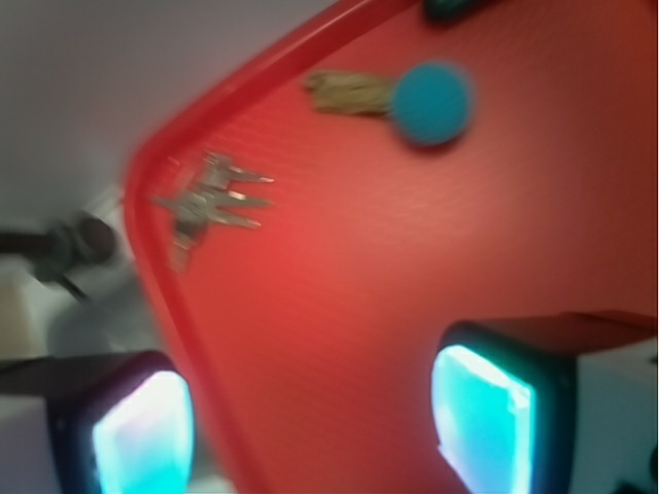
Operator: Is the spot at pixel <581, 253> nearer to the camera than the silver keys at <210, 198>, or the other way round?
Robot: spot at pixel <581, 253>
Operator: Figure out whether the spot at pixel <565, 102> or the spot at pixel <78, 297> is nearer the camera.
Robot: spot at pixel <565, 102>
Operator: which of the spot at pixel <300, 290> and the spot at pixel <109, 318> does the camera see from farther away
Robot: spot at pixel <109, 318>
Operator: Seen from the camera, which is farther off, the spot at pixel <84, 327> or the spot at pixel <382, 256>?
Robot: spot at pixel <84, 327>
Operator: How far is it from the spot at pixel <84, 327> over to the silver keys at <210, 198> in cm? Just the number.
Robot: 16.7
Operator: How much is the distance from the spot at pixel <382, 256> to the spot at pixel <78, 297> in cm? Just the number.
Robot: 25.4
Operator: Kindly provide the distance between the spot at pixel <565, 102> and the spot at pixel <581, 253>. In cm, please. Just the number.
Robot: 8.2
